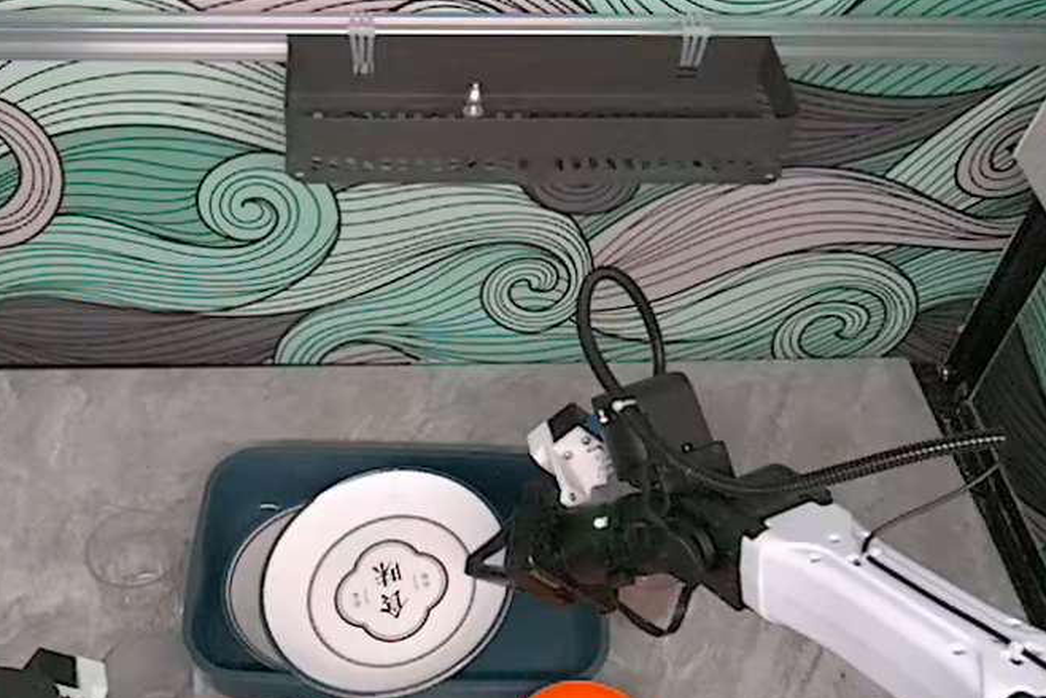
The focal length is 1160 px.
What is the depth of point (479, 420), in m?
1.211
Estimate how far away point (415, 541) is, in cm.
91.5
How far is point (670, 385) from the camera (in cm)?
72.4
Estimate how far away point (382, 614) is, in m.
0.883
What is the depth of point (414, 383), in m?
1.248
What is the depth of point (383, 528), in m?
0.926
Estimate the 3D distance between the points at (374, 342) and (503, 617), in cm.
51.4
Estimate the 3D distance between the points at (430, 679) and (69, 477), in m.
0.505
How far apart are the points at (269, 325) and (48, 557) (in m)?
0.342
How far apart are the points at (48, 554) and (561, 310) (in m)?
0.590
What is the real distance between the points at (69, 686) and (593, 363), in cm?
38.9
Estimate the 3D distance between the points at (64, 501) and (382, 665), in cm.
43.5
